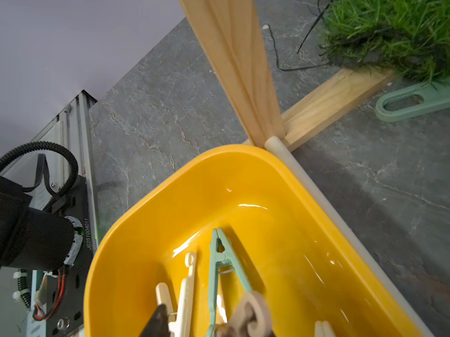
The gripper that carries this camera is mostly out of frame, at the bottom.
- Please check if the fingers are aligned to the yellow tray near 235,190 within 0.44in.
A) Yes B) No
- B) No
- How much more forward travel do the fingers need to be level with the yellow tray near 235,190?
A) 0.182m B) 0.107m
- B) 0.107m
